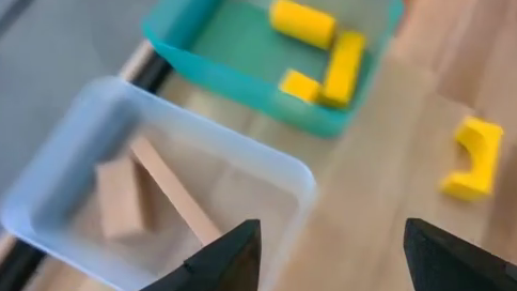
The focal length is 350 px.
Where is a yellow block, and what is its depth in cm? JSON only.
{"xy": [304, 23], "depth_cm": 31.7}
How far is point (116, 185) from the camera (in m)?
0.26
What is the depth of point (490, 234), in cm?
28.3
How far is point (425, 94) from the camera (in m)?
0.32
